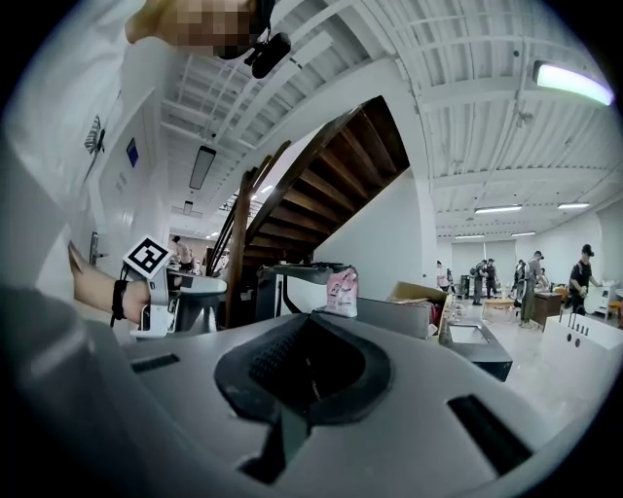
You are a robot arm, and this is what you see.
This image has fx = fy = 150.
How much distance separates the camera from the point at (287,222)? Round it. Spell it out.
Six feet
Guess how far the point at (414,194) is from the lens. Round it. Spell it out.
Six feet
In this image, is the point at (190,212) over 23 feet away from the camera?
No
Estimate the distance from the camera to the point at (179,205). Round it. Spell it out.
Twelve feet
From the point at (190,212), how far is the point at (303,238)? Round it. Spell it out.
Eleven feet
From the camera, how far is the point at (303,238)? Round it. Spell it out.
Eight feet
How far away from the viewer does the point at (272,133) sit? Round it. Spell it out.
Four feet
